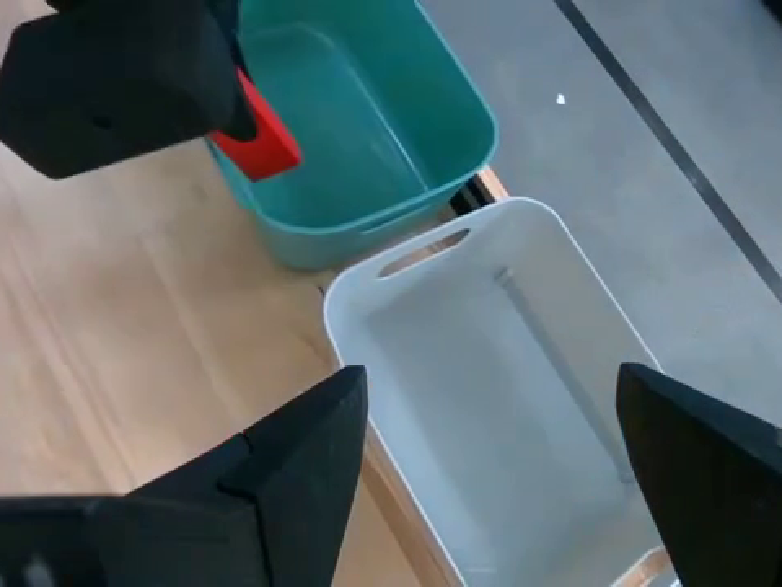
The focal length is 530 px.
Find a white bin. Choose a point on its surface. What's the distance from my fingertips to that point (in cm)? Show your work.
Where the fingertips would meet: at (500, 386), depth: about 10.9 cm
White bin: at (491, 336), depth: about 34.6 cm
Forward = object depth - fingertip depth = 34.6 - 10.9 = 23.7 cm
Right of the fingertips: about 1.7 cm
Down from the fingertips: about 0.8 cm
Total distance = sqrt(forward^2 + right^2 + down^2) = sqrt(23.7^2 + 1.7^2 + 0.8^2) = 23.8 cm
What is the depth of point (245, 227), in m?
0.33
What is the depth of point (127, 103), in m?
0.14
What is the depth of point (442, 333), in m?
0.34
